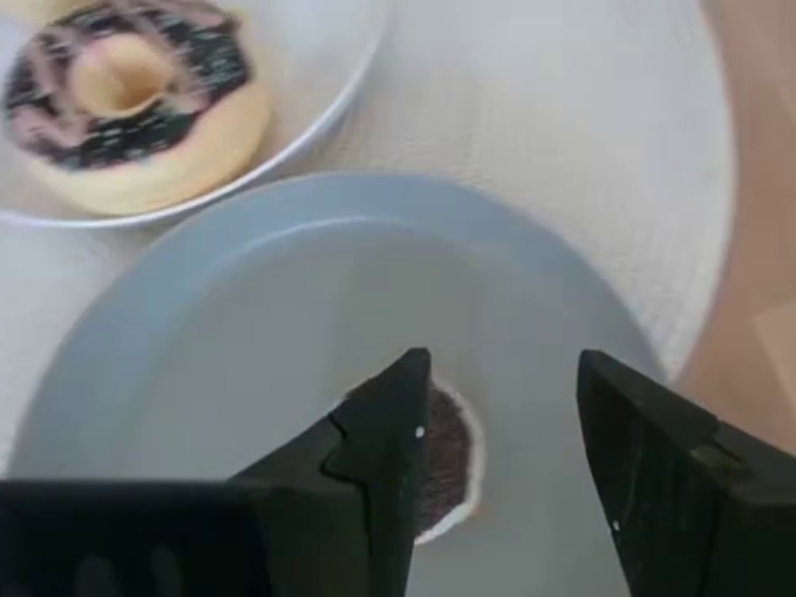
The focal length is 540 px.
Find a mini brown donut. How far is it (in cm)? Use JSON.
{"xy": [448, 460], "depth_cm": 15.9}
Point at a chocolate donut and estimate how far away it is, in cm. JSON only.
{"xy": [121, 92], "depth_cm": 17.4}
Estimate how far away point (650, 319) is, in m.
0.188
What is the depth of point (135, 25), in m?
0.178
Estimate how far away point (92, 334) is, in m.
0.169
